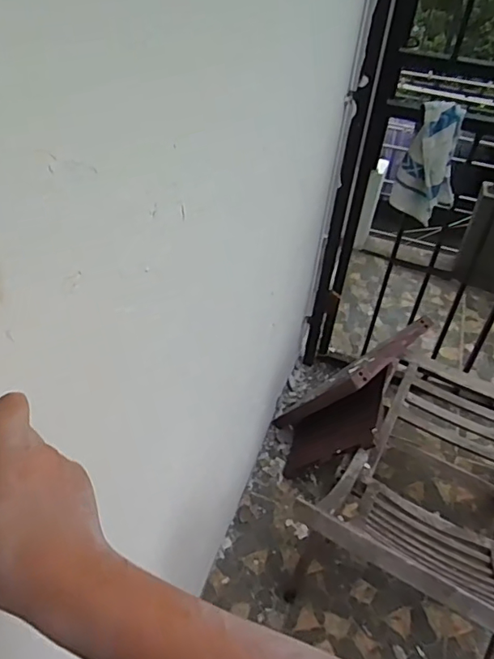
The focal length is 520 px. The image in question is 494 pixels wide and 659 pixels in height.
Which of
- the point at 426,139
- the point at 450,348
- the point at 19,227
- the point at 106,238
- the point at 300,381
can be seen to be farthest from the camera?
the point at 450,348

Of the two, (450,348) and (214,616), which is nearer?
(214,616)

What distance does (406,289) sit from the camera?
8.928 ft

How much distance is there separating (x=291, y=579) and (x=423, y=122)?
1.370 meters

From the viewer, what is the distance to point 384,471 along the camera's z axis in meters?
1.948

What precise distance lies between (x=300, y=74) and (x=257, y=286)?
0.723 metres

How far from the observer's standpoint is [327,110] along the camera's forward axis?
1552 millimetres

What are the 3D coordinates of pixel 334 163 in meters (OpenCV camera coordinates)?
(0.282, -0.536, 1.650)

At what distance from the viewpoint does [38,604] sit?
305 millimetres

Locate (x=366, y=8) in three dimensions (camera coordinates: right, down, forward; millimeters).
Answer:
(327, -879, 1374)

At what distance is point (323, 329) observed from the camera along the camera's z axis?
84.51 inches

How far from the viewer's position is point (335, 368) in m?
2.273

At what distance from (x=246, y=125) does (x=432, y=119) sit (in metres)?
0.585

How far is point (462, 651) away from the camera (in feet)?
4.933

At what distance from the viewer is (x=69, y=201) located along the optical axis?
14.25 inches

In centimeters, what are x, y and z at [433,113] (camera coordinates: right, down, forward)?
(53.3, -61.8, 146.2)

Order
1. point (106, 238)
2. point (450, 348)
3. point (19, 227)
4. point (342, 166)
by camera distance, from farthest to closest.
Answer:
1. point (450, 348)
2. point (342, 166)
3. point (106, 238)
4. point (19, 227)

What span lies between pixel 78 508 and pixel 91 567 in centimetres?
3.5

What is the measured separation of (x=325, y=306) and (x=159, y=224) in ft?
5.131

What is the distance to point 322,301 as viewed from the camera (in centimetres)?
202.2

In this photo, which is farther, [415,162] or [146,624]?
[415,162]

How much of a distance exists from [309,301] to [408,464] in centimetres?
67.7

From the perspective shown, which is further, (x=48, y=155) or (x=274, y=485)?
(x=274, y=485)
